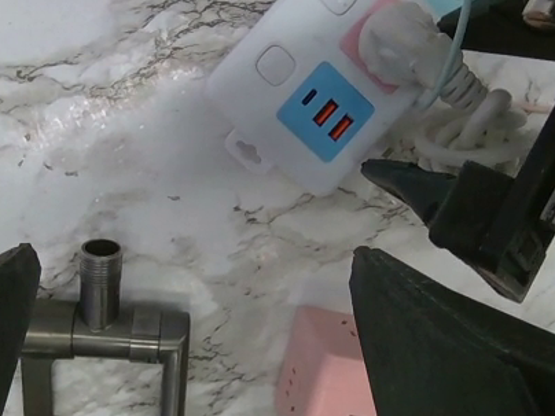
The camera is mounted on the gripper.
The range from the camera to the point at (x=238, y=361) is 30 cm.
Of the two, the point at (x=411, y=262) and the point at (x=488, y=35), the farther is the point at (x=411, y=262).
The picture puts the point at (x=122, y=11) at a depth of 26 cm.
Looking through the camera, the point at (x=111, y=260) is about 24 cm away.
